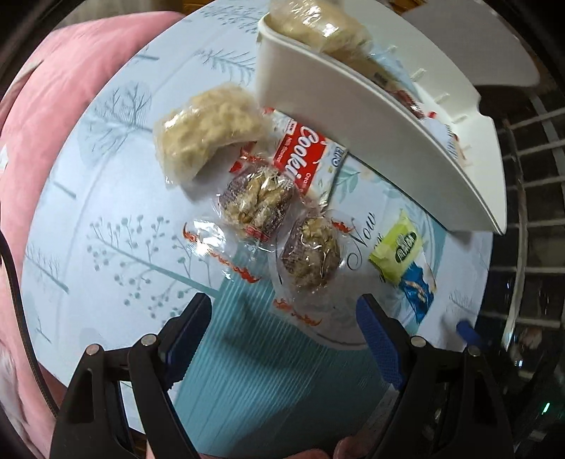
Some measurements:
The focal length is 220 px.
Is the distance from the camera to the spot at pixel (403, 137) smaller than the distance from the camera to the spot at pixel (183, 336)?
no
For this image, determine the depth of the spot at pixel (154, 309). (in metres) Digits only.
0.140
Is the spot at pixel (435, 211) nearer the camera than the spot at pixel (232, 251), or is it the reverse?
spot at pixel (232, 251)
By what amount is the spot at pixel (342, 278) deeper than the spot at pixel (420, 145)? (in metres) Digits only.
0.049
